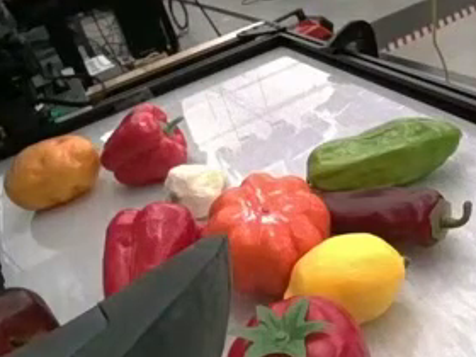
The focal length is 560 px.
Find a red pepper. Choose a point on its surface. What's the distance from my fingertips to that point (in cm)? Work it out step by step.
Where the fingertips would meet: pixel (371, 263), depth ≈ 10.9 cm
Red pepper: pixel (145, 152), depth ≈ 53.0 cm
Forward = object depth - fingertip depth = 53.0 - 10.9 = 42.1 cm
Right of the fingertips ≈ -17.5 cm
Down from the fingertips ≈ -3.4 cm
Distance = sqrt(forward^2 + right^2 + down^2) = sqrt(42.1^2 + (-17.5)^2 + (-3.4)^2) = 45.7 cm
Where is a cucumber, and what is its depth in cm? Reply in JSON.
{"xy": [395, 153], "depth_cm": 42.4}
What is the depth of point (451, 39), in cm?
329.4
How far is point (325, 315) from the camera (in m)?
0.259
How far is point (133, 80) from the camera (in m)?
0.840
